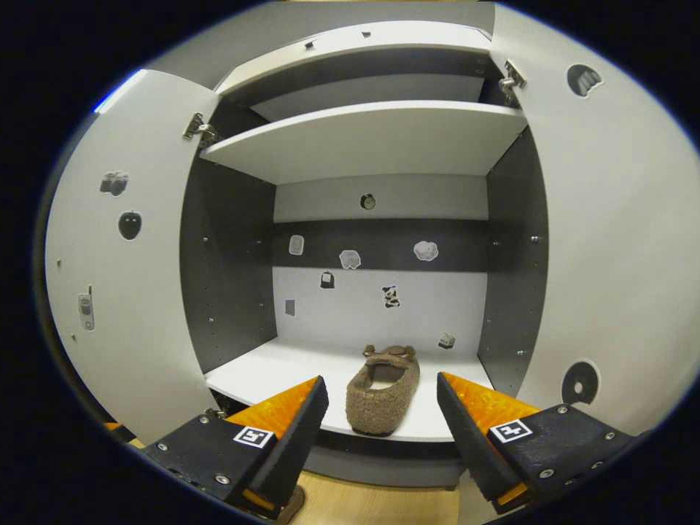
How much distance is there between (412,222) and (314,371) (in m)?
0.404

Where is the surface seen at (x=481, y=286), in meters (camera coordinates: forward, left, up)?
(0.436, -0.279, -0.057)

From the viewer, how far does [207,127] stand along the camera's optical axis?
0.911 ft

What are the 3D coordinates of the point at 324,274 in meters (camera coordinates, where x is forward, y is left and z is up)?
(0.546, 0.061, -0.032)

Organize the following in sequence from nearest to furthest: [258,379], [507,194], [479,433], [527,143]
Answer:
[479,433] < [527,143] < [507,194] < [258,379]

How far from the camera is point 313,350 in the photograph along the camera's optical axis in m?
0.523

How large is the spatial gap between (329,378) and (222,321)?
24.4cm

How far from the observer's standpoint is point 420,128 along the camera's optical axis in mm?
267

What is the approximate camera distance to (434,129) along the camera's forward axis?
0.264m

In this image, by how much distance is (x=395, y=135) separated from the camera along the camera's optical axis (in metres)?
0.294

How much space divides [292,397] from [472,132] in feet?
1.295

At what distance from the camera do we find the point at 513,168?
0.258 meters

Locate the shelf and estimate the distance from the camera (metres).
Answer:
(361, 139), 0.313 metres

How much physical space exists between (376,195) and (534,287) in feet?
1.269

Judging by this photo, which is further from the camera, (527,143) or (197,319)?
(197,319)

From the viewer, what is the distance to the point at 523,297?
245 mm

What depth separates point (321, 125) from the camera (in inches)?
10.28
